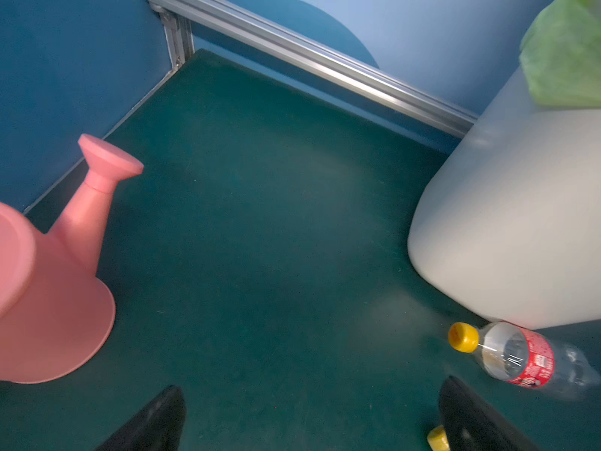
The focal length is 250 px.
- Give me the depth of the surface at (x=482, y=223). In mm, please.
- ~234 mm
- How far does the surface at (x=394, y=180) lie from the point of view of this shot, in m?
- ~0.416 m
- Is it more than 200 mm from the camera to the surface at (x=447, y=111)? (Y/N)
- Y
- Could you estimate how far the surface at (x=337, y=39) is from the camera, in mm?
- ~411 mm
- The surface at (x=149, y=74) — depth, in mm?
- ~440 mm
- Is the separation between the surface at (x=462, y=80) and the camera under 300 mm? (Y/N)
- N
